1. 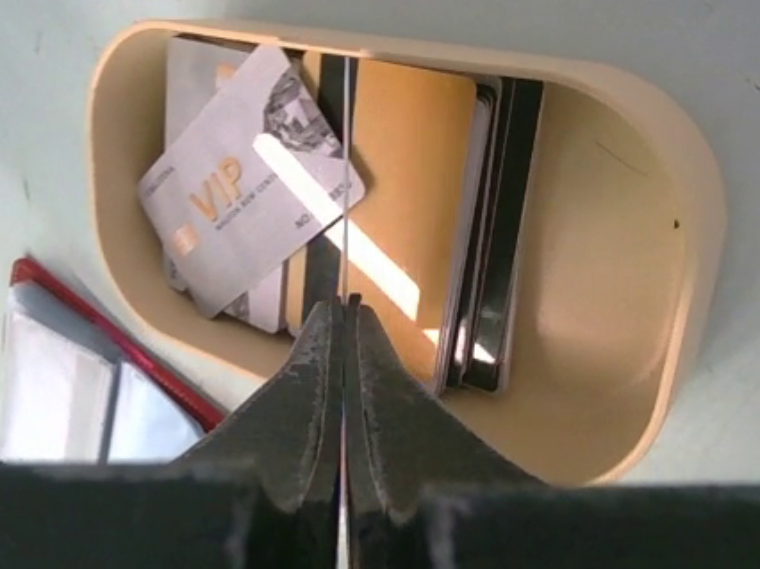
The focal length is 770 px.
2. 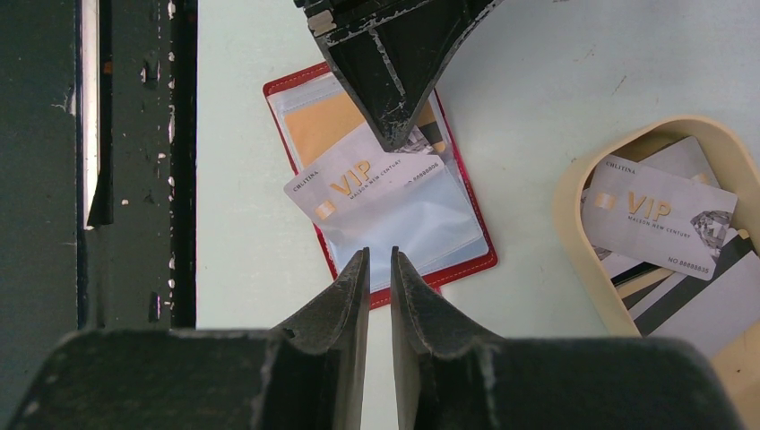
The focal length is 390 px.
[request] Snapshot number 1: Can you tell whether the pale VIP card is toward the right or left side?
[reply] Left.
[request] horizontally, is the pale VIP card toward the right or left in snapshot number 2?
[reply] Right.
